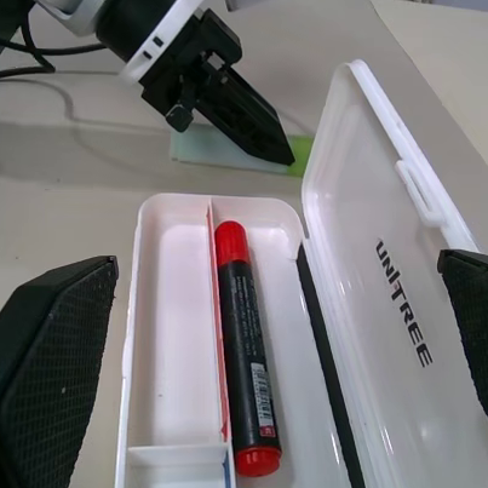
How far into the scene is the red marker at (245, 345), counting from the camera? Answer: 19.2 cm.
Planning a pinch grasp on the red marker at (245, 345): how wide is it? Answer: 1.6 cm.
